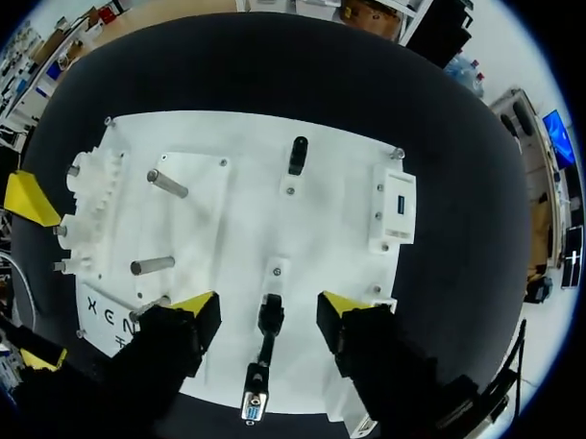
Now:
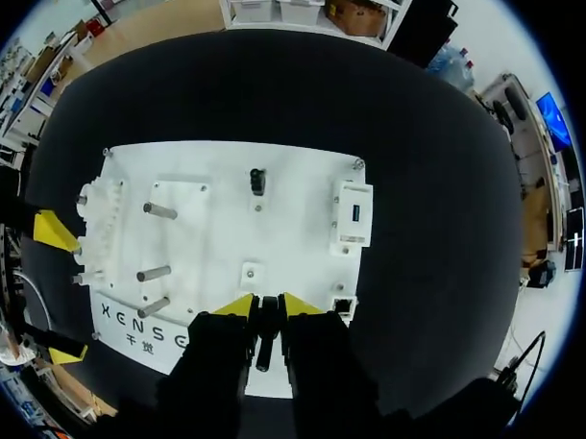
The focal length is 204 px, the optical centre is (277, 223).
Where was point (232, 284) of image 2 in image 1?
[253, 283]
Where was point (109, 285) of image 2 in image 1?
[98, 276]
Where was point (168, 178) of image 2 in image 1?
[180, 149]
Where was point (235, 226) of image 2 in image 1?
[261, 211]
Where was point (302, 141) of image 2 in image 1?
[338, 123]
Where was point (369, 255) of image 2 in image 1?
[406, 254]
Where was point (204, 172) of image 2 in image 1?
[224, 145]
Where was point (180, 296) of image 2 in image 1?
[183, 295]
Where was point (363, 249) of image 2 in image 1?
[401, 247]
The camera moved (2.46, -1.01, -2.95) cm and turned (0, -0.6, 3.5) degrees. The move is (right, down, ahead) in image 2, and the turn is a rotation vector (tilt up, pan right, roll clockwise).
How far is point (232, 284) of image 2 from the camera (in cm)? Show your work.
Same point in image 1: (253, 283)
Lens distortion: small
With the camera's turn undone = (253, 283) rotated by (0, 0.6, -3.5) degrees = (259, 284)
Shift in x = 259 - 232 = 27 px
Pixels from centre = 259 - 277 = -18 px
Depth = (focal length * move right - pixels from centre * move ahead) / shift = (204 * 2.46 - (-18) * (-2.95)) / 27 = (501.84 - 53.1) / 27 = 448.74 / 27 = 16.6 cm
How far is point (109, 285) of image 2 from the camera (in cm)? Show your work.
Same point in image 1: (98, 276)
Lens distortion: too large to triangulate
Estimated depth: about 15.9 cm
